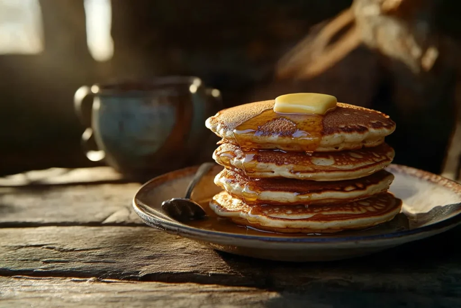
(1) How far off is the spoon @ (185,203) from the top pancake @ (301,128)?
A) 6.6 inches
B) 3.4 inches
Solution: B
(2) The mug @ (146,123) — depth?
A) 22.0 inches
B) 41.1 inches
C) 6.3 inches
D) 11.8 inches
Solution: A
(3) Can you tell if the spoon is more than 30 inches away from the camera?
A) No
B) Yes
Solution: A
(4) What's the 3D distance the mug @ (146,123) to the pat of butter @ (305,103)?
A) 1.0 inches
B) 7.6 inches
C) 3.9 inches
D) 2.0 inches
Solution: B
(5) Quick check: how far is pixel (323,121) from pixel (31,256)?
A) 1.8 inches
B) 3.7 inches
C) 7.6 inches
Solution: C
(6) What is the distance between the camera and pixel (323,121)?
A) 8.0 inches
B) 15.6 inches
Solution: B
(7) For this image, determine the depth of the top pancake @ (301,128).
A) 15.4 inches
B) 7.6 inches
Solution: A
